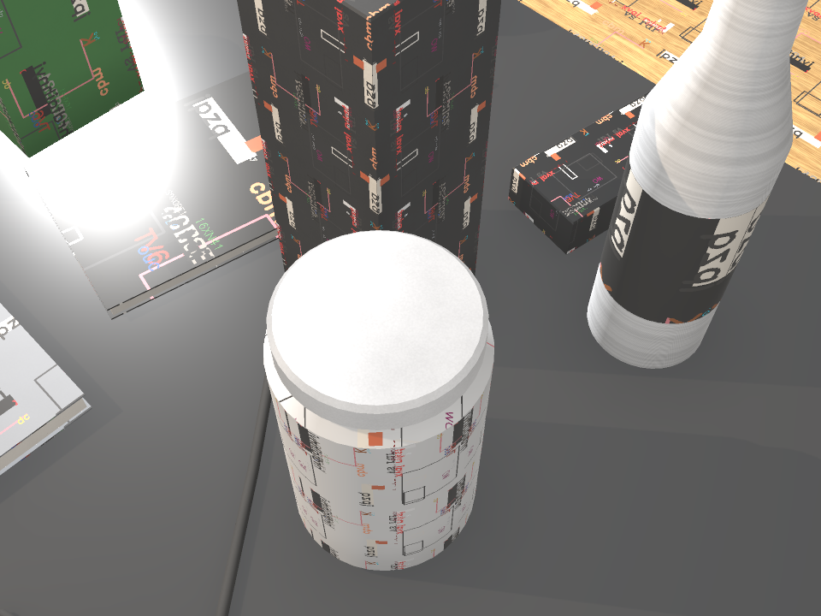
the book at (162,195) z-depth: 528 millimetres
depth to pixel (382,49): 322 millimetres
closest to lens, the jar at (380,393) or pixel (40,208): the jar at (380,393)
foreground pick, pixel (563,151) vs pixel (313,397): pixel (313,397)
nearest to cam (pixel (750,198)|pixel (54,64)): pixel (750,198)
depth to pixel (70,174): 537 millimetres
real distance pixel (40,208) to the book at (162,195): 71 millimetres
